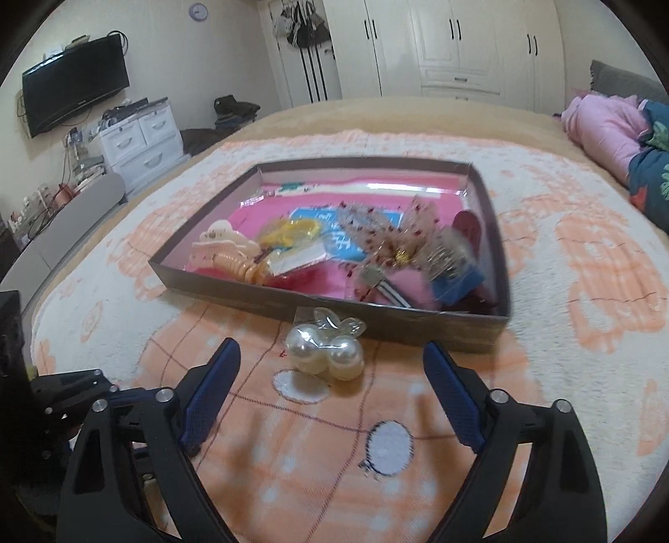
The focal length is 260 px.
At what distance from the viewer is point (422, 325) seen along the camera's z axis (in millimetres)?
132

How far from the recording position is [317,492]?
0.092 meters

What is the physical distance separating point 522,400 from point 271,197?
0.348 metres

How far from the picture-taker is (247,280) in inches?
6.79

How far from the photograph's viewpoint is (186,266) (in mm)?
250

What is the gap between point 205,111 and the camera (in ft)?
5.770

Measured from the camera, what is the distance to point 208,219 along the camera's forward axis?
0.282 metres

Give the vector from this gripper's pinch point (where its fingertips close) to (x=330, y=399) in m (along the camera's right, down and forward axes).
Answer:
(-0.002, 0.034, 0.005)

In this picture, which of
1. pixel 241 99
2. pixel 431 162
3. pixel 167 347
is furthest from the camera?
pixel 241 99

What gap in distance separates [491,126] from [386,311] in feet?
2.572

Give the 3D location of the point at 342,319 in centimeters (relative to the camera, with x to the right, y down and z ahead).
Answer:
(0.6, 2.5, 14.3)

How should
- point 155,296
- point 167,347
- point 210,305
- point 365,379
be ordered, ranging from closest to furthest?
1. point 365,379
2. point 167,347
3. point 210,305
4. point 155,296

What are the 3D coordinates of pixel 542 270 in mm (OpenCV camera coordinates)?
(179, -4, 165)

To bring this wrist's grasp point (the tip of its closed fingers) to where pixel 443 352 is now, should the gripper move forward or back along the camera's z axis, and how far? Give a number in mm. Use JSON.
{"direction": "back", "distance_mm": 32}

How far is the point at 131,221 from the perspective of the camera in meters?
0.399

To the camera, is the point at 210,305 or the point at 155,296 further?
the point at 155,296

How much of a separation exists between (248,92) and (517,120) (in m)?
2.637

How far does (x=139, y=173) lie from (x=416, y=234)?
156.3 centimetres

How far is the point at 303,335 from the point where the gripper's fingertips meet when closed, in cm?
1.8

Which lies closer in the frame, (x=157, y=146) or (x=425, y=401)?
(x=425, y=401)

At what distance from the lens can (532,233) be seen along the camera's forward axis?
19.8 centimetres

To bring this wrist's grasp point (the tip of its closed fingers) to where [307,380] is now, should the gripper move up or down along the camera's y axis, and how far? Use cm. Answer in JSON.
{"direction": "down", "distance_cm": 2.7}

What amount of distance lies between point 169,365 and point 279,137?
0.642 metres

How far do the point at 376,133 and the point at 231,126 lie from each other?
1.895 meters

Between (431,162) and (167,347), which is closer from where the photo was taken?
(167,347)

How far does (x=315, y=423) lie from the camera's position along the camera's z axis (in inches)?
4.86

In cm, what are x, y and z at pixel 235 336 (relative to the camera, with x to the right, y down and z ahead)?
(-7.1, 4.5, 17.6)
